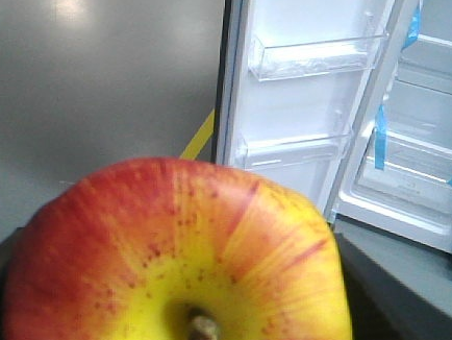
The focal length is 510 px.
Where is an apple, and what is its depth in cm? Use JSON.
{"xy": [175, 281], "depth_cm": 9.2}
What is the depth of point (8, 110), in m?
2.028
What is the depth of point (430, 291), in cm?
145.5
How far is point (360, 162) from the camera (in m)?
1.485
